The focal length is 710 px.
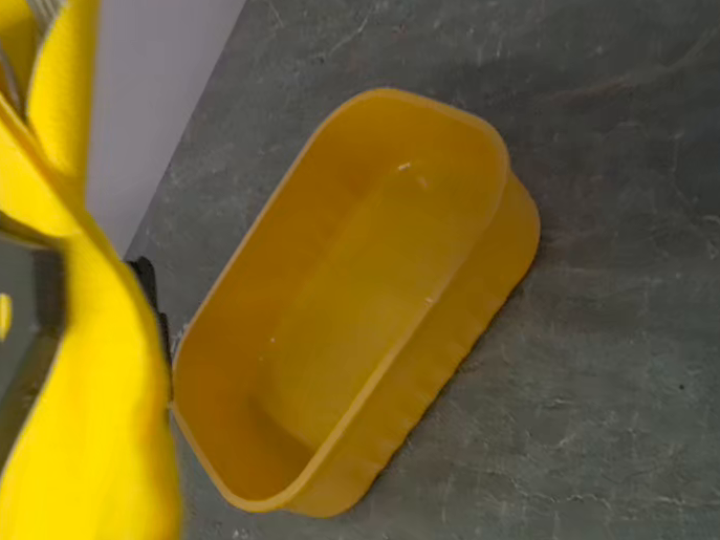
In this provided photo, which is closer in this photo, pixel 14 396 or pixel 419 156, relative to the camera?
pixel 14 396

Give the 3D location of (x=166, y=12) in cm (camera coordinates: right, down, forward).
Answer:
(-21.8, -27.2, 76.9)

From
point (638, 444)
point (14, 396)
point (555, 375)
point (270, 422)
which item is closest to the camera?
point (14, 396)

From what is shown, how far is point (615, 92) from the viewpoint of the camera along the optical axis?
45.3 centimetres

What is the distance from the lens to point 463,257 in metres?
0.382

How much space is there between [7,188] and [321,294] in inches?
14.86

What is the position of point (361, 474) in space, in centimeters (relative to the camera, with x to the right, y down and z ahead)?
(-0.3, 10.8, 41.2)

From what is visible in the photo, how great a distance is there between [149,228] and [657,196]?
0.474 metres

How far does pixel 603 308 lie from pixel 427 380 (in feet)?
0.297

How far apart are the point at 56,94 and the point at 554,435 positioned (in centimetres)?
31.4

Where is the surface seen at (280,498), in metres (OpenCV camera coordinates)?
(-0.044, 0.115, 0.381)

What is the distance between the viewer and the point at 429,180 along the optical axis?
1.647ft

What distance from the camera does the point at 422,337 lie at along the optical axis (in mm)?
387

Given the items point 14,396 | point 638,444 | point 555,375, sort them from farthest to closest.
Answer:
point 555,375 > point 638,444 > point 14,396

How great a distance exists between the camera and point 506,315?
1.419 ft

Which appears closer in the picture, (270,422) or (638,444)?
(638,444)

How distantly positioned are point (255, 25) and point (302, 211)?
0.317 meters

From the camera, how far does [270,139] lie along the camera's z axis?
2.110ft

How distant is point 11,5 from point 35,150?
6.0 centimetres

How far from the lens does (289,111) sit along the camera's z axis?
25.33 inches

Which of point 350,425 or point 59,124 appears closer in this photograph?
point 59,124

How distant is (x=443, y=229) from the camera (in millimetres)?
479

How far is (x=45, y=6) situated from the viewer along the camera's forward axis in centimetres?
16.0
